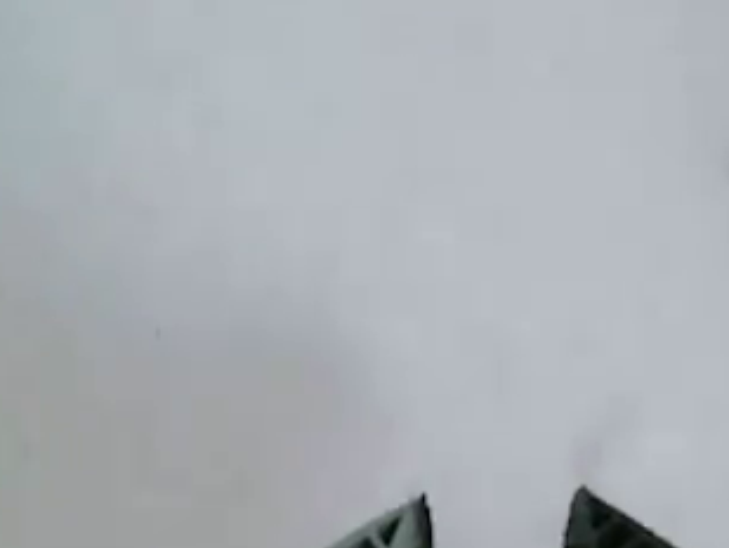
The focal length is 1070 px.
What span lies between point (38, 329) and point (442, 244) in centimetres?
6.9

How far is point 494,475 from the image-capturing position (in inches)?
7.18

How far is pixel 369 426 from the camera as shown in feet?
0.602

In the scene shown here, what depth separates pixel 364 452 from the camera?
18.3 centimetres

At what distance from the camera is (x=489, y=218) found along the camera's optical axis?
7.52 inches

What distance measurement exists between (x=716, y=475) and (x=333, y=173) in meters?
0.086

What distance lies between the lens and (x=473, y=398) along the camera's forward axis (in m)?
0.185

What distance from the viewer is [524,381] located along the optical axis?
7.30 inches

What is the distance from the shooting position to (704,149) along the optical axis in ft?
0.638

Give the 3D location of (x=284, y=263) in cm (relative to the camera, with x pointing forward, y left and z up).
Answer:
(18.8, 1.4, 0.2)

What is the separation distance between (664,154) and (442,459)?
0.069 meters

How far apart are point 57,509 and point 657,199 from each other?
11.6 cm

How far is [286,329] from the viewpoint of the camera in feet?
0.611

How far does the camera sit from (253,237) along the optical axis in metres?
0.189

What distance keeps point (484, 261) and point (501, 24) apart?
1.75 inches

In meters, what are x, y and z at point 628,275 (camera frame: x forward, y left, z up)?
(0.190, -0.047, 0.000)

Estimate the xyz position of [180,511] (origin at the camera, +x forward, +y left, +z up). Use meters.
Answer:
(0.180, 0.030, -0.039)
